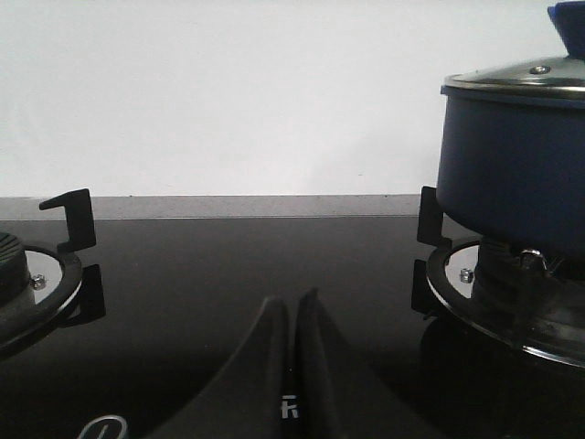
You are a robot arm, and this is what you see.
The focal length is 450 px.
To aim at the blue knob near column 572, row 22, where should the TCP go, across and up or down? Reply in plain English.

The offset is 168 millimetres to the right and 77 millimetres up.

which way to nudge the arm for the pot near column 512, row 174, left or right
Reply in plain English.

Right, as far as I can tell.

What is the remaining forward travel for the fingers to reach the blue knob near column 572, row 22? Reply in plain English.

Close to 188 millimetres.

